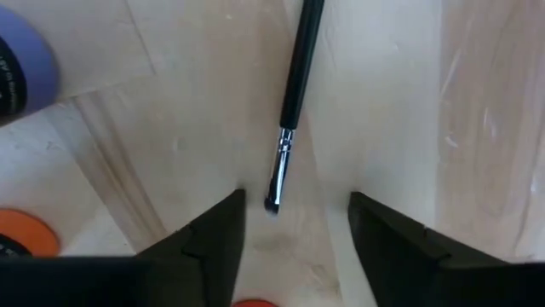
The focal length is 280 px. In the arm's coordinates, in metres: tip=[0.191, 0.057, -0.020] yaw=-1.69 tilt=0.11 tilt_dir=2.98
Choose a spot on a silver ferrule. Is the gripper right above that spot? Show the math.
Silver ferrule: pixel (286, 132)
Going straight down, the gripper lands at: (299, 202)
Error right in the image ≈ -0.006 m
Error up in the image ≈ 0.031 m
Image right, in the arm's axes = (cos(yaw), sin(yaw)) = (cos(-1.69), sin(-1.69)) = (-0.119, -0.993)
Image up, in the arm's axes = (-sin(yaw), cos(yaw)) = (0.993, -0.119)
Move = error right × image right + error up × image up = -0.006 × (-0.119, -0.993) + 0.031 × (0.993, -0.119) = (0.031, 0.002) m
New position = tip + move = (0.191, 0.057) + (0.031, 0.002) = (0.222, 0.059) m
Length of the move = √(0.031² + 0.002²) = 0.031 m
Lined up (within 0.02 m)? 0.031 ≥ 0.02, so no
